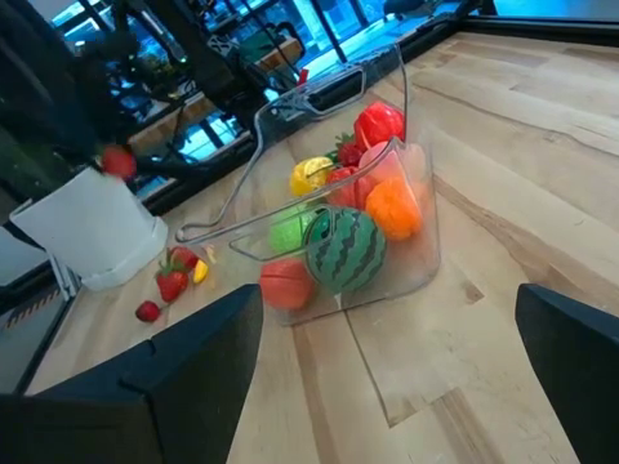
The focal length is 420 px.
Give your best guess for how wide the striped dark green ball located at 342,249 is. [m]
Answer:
Around 0.059 m across.
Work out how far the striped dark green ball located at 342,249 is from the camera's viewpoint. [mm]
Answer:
Its depth is about 287 mm.
